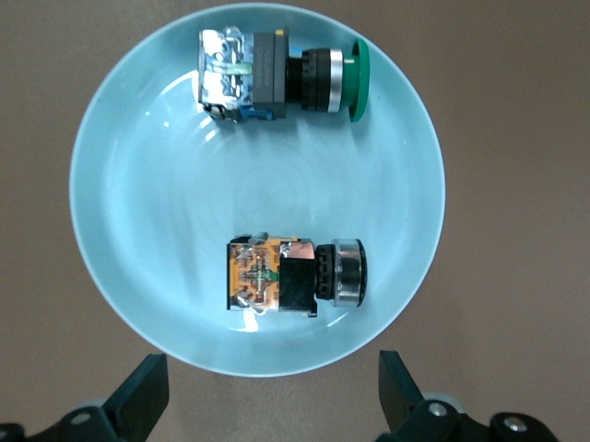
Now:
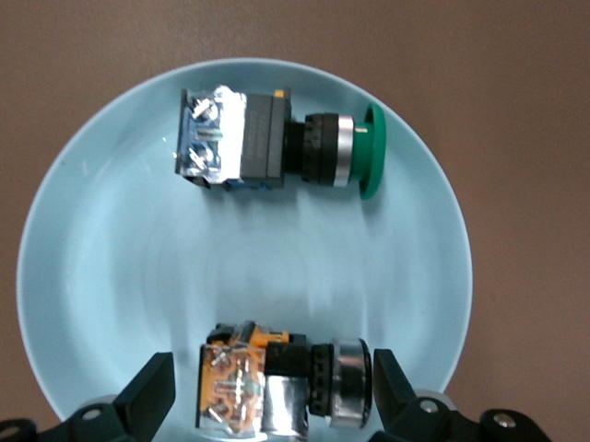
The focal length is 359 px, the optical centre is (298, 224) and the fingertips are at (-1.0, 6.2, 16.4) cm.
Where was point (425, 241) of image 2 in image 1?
[406, 160]
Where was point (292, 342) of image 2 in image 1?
[301, 241]
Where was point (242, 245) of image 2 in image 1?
[253, 168]
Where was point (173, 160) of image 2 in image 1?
[194, 93]
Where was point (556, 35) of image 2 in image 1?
out of view
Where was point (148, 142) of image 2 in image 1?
[167, 83]
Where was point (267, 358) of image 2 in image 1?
[281, 253]
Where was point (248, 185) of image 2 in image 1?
[256, 114]
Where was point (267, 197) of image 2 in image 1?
[272, 127]
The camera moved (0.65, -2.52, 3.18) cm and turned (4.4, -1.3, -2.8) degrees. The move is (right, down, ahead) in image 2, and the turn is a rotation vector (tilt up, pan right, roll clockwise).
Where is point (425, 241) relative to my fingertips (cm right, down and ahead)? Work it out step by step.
Same point in image 1: (406, 160)
Lens distortion: small
Corrected for the turn = (406, 160) rotated by (-4.4, 1.3, 2.8) degrees = (416, 193)
Disparity in y = 193 - 241 = -48 px
Pixels from centre = 193 - 224 = -31 px
Depth = (focal length × move down - pixels from centre × move ahead) / disparity = (359 × (-2.52) - (-31) × 3.18) / (-48) = (-904.68 - (-98.58)) / (-48) = -806.1 / (-48) = 16.8 cm
Right of the camera = (x - centre x) × depth / focal length = (425 - 298) × 16.8 / 359 = 5.9 cm
Down from the camera = (y - centre y) × depth / focal length = (241 - 224) × 16.8 / 359 = 0.8 cm
From the fingertips = (right, down, depth) - fingertips = (5.9, 0.8, 16.8) - (-1.0, 6.2, 16.4) = (6.9, -5.4, 0.4) cm
Between the fingers? no
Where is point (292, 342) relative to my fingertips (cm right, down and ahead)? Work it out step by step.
Same point in image 1: (301, 241)
Lens distortion: small
Corrected for the turn = (301, 241) rotated by (-4.4, 1.3, 2.8) degrees = (308, 269)
Disparity in y = 269 - 342 = -73 px
Pixels from centre = 269 - 224 = 45 px
Depth = (focal length × move down - pixels from centre × move ahead) / disparity = (359 × (-2.52) - 45 × 3.18) / (-73) = (-904.68 - 143.1) / (-73) = -1047.78 / (-73) = 14.4 cm
Right of the camera = (x - centre x) × depth / focal length = (292 - 298) × 14.4 / 359 = -0.2 cm
Down from the camera = (y - centre y) × depth / focal length = (342 - 224) × 14.4 / 359 = 4.7 cm
From the fingertips = (right, down, depth) - fingertips = (-0.2, 4.7, 14.4) - (-1.0, 6.2, 16.4) = (0.8, -1.5, -2.0) cm
Between the fingers? maybe
